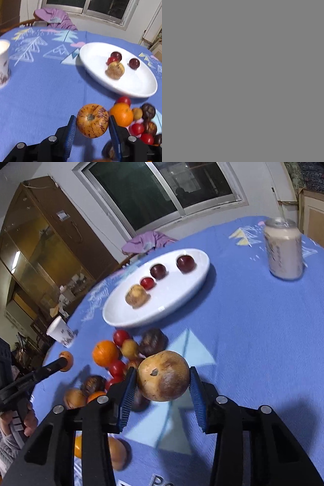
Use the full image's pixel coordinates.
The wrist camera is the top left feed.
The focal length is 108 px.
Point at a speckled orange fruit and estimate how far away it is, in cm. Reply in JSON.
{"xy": [92, 120], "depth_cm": 10.9}
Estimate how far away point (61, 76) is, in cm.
24.4
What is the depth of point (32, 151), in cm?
6.3
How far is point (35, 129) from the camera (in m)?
0.148
